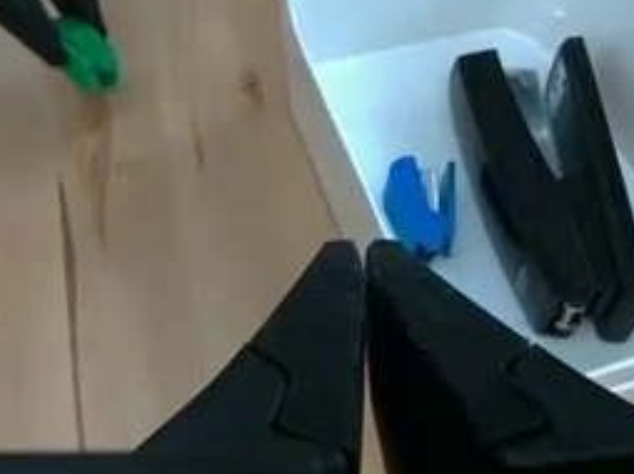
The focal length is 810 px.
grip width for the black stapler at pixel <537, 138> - 5.0cm
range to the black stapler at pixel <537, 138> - 30.9cm
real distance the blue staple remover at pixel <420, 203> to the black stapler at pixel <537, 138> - 5.4cm
